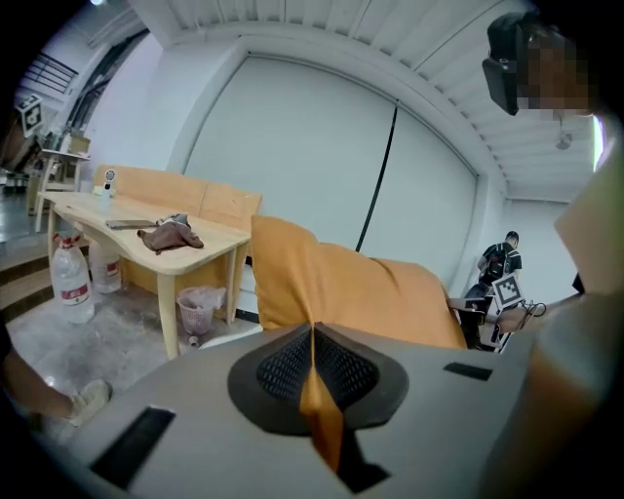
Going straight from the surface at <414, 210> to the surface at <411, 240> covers 32.2 centimeters.
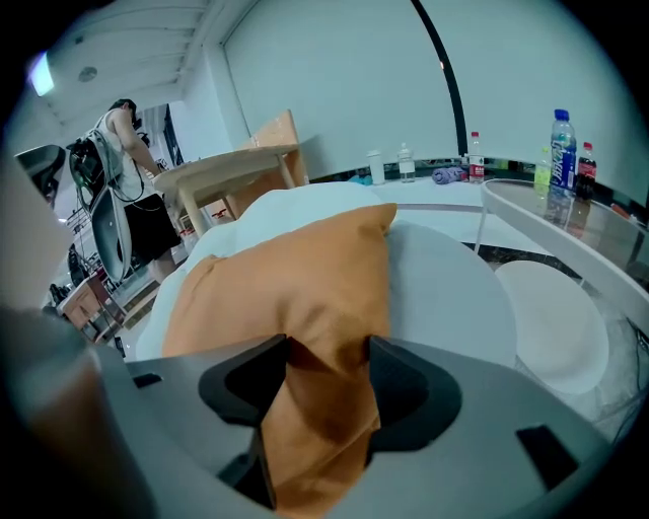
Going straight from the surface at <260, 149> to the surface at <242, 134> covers 108.9 centimeters.
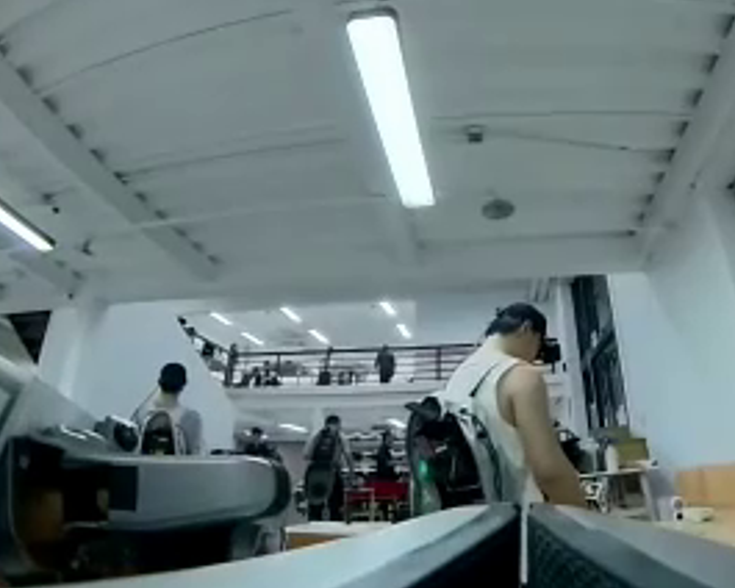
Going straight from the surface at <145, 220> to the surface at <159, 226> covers 17.4 centimeters.
